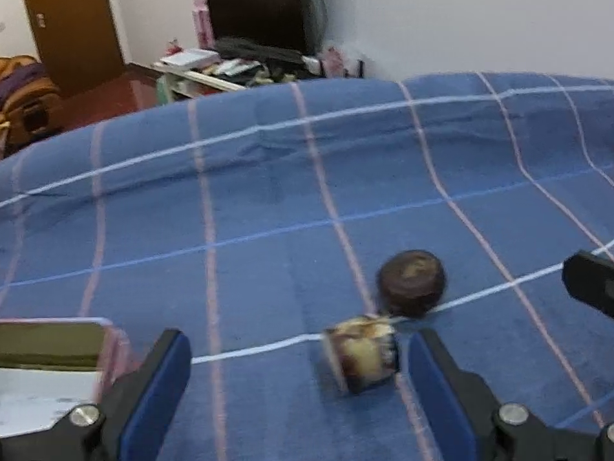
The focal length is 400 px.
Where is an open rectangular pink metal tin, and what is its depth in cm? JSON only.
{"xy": [6, 337], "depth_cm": 17.7}
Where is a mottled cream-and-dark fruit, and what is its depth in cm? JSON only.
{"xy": [364, 359], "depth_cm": 16.2}
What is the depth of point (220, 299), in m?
0.232
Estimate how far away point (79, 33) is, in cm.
326.9
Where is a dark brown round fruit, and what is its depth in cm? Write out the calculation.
Position in the image: (411, 283)
Edges: (411, 249), (411, 318)
Size in pixels = 318 − 249 = 69 px
Actual size ≈ 3.8 cm
Distance from the camera = focal length × actual size / size in pixels = 400 × 3.8 / 69 = 22.0 cm
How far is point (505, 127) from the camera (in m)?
0.306
